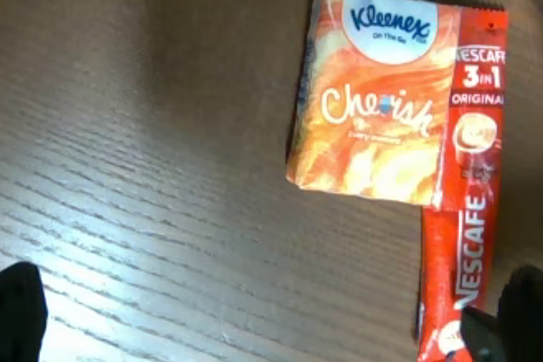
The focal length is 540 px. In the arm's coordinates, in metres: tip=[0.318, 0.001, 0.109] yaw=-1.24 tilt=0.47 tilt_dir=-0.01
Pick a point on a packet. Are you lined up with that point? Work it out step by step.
Packet: pixel (398, 123)
Spot straight below the gripper: (215, 184)
Offset right in the picture: about 0.063 m
Offset up in the picture: about 0.027 m
Picture right, in the arm's axes = (cos(yaw), sin(yaw)) = (cos(-1.24), sin(-1.24)) = (0.325, -0.946)
Picture up, in the arm's axes = (-sin(yaw), cos(yaw)) = (0.946, 0.325)
Move = offset right * picture right + offset up * picture up = 0.063 * (0.325, -0.946) + 0.027 * (0.946, 0.325) = (0.046, -0.051) m
Target = tip + move = (0.318, 0.001) + (0.046, -0.051) = (0.364, -0.050) m
Distance to move = sqrt(0.046^2 + (-0.051)^2) = 0.069 m
Lined up (within 0.02 m)? 0.069 >= 0.02, so no
